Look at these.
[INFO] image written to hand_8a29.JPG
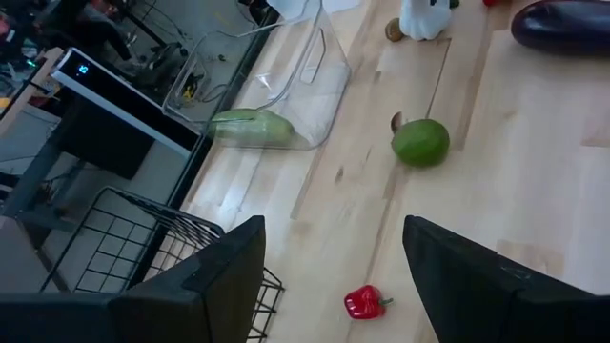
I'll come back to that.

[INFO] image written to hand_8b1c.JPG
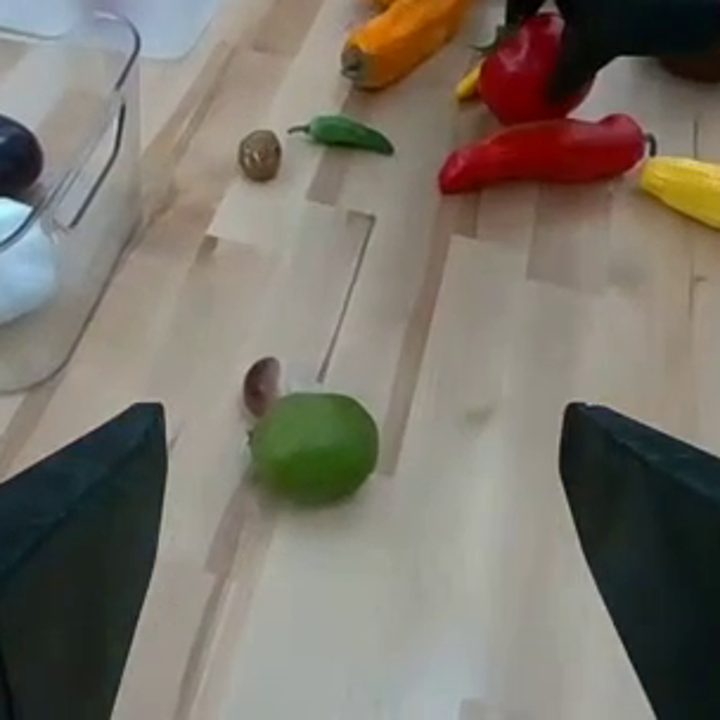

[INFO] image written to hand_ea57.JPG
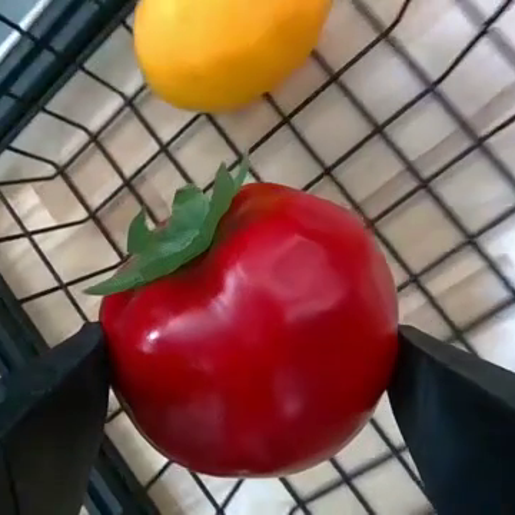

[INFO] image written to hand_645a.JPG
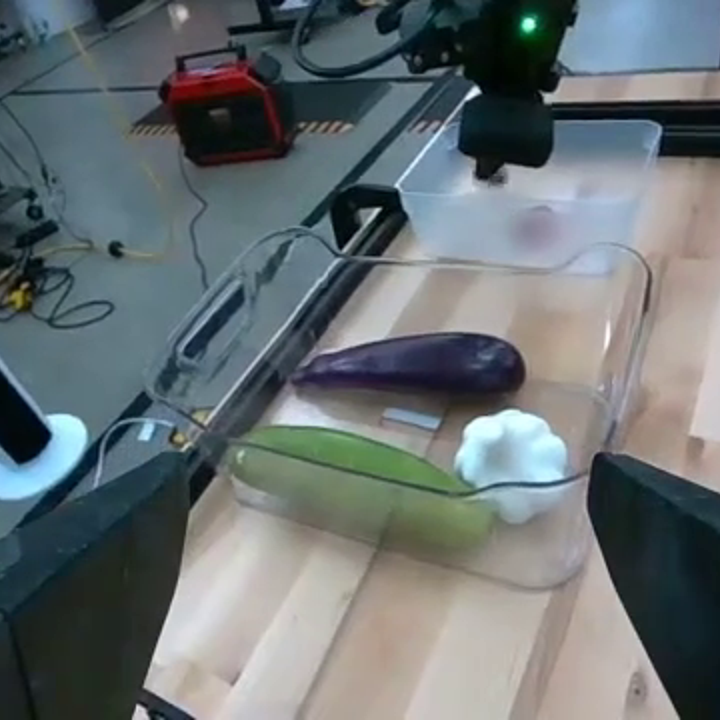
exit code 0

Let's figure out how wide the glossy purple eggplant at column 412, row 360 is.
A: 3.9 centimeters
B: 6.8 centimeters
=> A
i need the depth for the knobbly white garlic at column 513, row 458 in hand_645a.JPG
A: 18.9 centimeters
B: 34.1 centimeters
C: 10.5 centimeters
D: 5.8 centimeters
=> B
